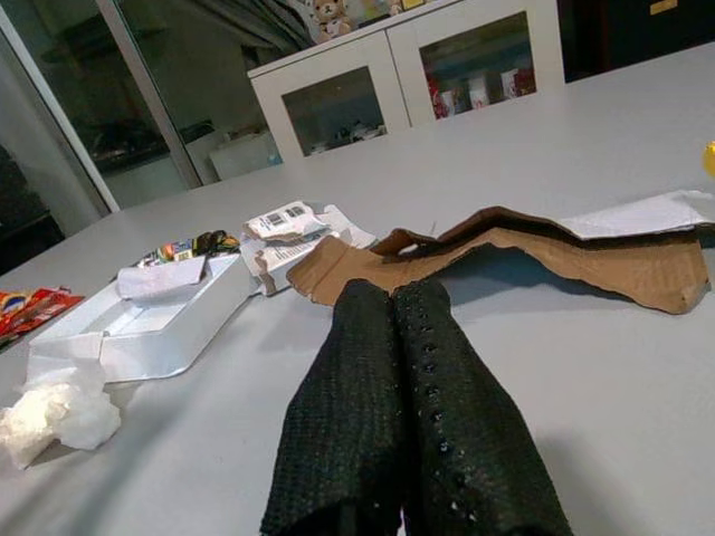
**Question:** What's the camera depth reading for the crumpled tissue at 57,413, in inches?
**Answer:** Roughly 9.8 in

**Question:** Find the depth of the brown cardboard strip at 609,265. (Unit: inches)
**Answer:** Roughly 9.1 in

**Question:** How far away from the viewer does the spot at 508,407 sit, in inches?
**Answer:** Roughly 2.5 in

**Question:** In terms of distance to the camera, which is greater: the spot at 278,336 or the spot at 671,430?
**Answer:** The spot at 278,336

**Question:** What distance separates the spot at 560,26 from the camera, in inches?
**Answer:** Roughly 38.7 in

**Question:** Which of the spot at 392,375 and the spot at 355,16 is the camera farther from?
**Answer:** The spot at 355,16

**Question:** depth of the spot at 51,413
(Unit: inches)
**Answer:** Roughly 9.8 in

